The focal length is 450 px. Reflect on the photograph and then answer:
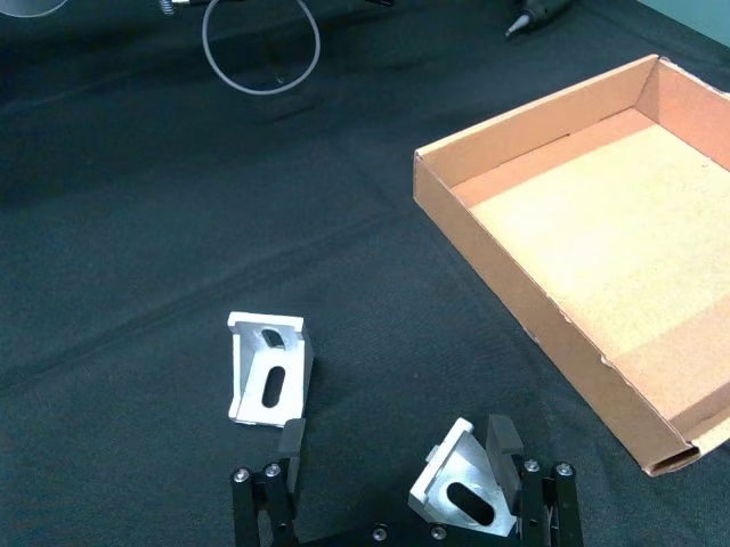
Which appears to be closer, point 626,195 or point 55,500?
point 55,500

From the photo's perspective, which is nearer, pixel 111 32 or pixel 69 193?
pixel 69 193

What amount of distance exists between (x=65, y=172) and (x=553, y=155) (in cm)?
35.5

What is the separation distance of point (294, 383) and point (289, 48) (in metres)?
0.325

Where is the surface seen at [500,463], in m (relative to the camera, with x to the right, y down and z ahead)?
(0.044, 0.061, 0.144)

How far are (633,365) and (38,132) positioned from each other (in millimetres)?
448

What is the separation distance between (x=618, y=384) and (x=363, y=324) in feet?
0.411

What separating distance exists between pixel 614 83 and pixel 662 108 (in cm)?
4.7

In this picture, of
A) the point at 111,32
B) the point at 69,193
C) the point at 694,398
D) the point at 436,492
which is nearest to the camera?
the point at 436,492

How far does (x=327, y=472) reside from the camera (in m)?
0.206

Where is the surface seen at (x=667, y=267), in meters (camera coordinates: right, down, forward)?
(0.178, -0.004, 0.260)

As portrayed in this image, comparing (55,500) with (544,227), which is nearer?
(55,500)

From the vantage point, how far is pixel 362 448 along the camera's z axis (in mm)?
211

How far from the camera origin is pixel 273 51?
0.408m

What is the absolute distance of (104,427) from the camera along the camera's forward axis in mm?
221

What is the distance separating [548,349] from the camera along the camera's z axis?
0.229 metres

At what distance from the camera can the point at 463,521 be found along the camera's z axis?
7.42 inches

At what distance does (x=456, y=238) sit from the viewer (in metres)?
0.269

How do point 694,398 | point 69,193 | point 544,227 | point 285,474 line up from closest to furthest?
point 285,474
point 694,398
point 544,227
point 69,193

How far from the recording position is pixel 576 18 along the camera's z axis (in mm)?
426

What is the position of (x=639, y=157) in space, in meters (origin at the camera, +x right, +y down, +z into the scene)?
(0.194, -0.082, 0.314)

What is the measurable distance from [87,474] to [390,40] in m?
0.405

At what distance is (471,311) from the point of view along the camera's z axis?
0.821 ft
